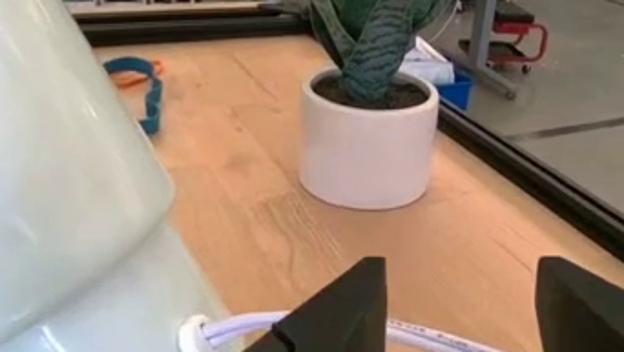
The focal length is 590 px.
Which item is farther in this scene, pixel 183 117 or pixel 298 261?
pixel 183 117

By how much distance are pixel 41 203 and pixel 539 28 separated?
12.083ft

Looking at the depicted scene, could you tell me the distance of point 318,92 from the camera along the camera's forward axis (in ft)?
1.34

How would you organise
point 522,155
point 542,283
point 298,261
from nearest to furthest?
point 542,283 → point 298,261 → point 522,155

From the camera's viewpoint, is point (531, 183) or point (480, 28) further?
point (480, 28)

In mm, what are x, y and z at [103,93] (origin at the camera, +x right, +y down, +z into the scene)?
(-55, -22, 168)

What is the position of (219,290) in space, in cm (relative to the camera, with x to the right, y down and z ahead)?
(-4.8, 6.2, 32.6)

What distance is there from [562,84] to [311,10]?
3220 millimetres

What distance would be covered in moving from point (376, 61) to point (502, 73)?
3.17 m

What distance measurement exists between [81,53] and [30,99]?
24 mm

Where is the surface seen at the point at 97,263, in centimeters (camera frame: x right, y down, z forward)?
(-5.1, 2.1, 15.1)

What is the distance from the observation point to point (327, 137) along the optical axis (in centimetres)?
38.9

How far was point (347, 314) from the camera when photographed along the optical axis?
3.12 inches

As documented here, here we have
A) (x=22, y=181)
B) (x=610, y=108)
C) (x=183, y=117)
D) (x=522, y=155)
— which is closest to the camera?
(x=22, y=181)

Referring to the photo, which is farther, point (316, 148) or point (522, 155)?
point (522, 155)

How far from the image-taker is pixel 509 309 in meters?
0.31

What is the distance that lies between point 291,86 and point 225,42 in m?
0.16

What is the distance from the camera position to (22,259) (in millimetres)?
141

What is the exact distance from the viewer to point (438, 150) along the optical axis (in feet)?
1.60

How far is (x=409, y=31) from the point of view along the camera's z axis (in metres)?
0.37

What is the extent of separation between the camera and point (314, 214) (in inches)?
15.63

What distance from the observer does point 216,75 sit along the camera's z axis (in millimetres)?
623
